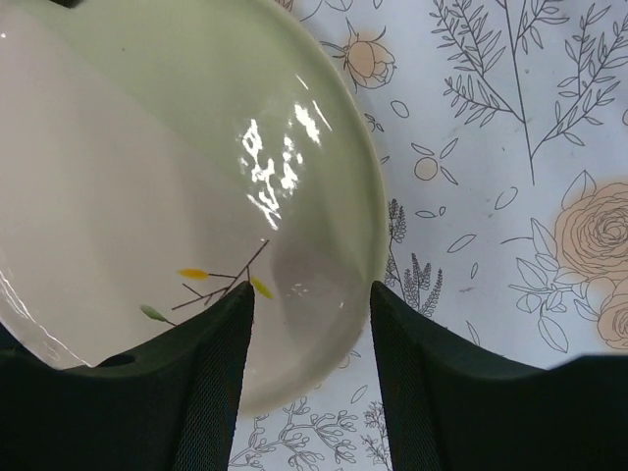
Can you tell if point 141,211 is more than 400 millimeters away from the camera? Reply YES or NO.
NO
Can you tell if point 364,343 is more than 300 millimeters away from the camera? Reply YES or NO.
NO
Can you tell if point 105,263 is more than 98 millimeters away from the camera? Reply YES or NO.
YES
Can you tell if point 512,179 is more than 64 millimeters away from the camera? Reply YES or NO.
YES
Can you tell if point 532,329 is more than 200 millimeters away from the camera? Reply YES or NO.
NO
